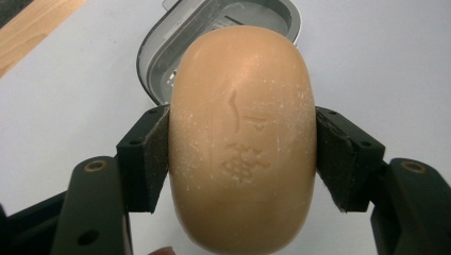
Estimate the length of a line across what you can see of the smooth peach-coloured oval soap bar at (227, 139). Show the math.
Physical span ~ 5.7 cm
Endpoints: (169, 139), (315, 139)
Span in pixels = 315 - 169 = 146 px
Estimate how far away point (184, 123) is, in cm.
8.4
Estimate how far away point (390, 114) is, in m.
0.21
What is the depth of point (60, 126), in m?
0.21
